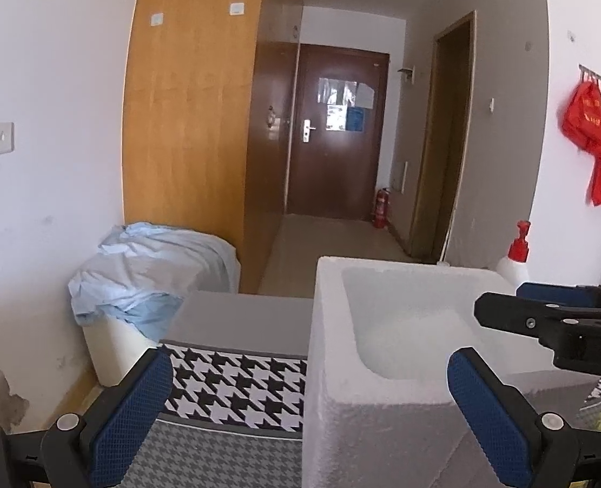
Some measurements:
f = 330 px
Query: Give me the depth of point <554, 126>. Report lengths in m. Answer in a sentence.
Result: The range from the camera to point <554, 126> is 1.089 metres.
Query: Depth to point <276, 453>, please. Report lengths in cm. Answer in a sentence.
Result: Point <276, 453> appears at a camera distance of 26.0 centimetres.
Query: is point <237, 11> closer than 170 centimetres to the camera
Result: yes
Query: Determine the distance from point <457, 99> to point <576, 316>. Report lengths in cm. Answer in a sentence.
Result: From point <457, 99> to point <576, 316> it is 264.6 centimetres.
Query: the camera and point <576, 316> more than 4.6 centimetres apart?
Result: yes
